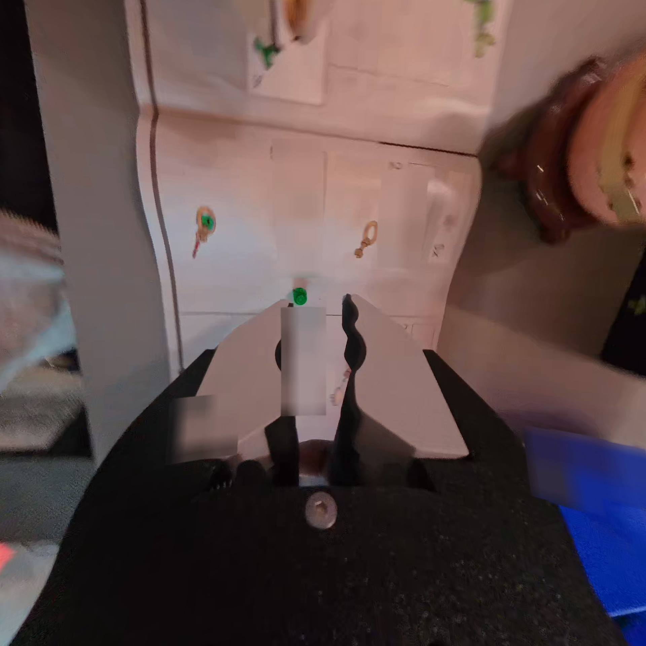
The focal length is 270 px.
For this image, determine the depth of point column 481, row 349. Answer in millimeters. Around 202 millimeters.
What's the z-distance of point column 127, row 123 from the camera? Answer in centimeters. Around 12.6 centimeters.
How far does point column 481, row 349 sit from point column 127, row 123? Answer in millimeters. Around 249 millimeters.
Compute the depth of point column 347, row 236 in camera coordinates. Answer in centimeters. Around 15.9 centimeters.
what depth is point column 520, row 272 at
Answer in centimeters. Around 18.8 centimeters.
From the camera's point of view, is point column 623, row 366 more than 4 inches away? Yes.
